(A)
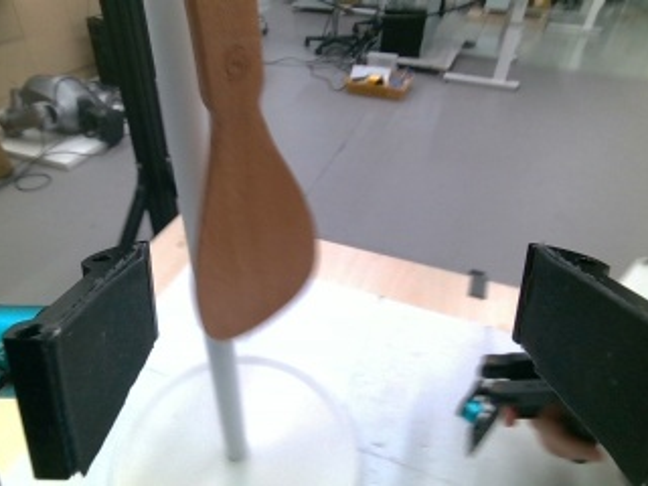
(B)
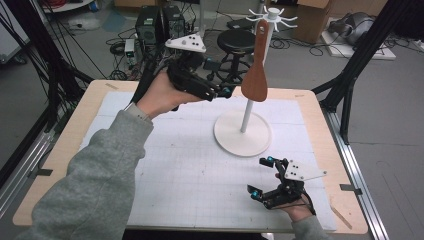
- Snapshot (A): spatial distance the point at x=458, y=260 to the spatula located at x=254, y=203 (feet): 5
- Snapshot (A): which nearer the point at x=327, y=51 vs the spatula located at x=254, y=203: spatula located at x=254, y=203
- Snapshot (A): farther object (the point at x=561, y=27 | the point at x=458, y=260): point at x=561, y=27
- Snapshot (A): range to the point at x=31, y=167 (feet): 6
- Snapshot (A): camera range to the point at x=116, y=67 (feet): 4
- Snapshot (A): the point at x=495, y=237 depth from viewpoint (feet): 6
